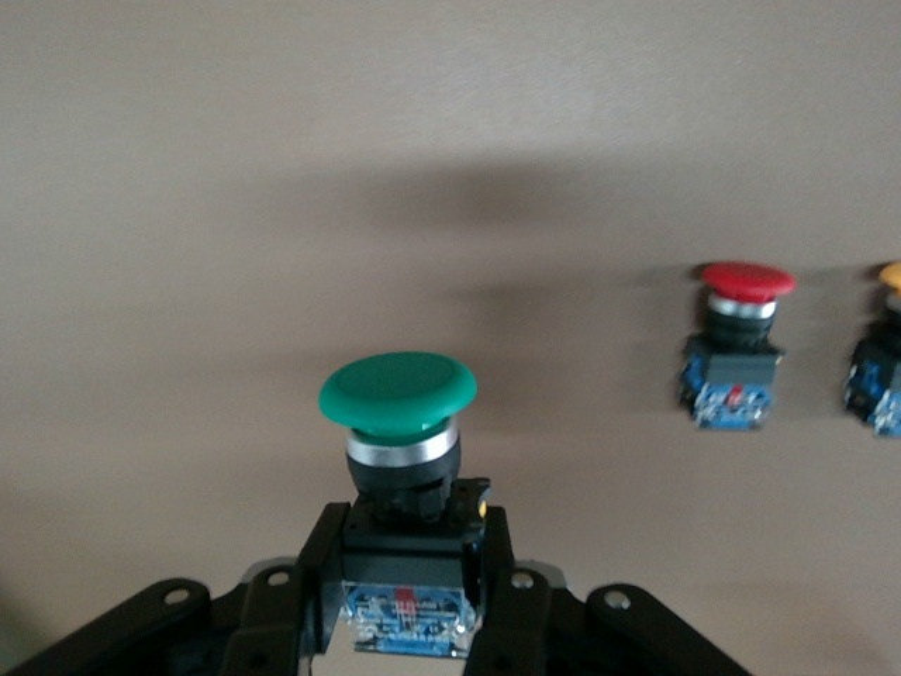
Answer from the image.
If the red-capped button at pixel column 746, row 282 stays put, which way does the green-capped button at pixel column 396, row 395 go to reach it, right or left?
right
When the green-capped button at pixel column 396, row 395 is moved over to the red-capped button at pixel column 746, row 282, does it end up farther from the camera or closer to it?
farther
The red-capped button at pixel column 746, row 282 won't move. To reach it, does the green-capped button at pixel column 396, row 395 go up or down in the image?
up
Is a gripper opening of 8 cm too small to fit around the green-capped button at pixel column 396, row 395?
no
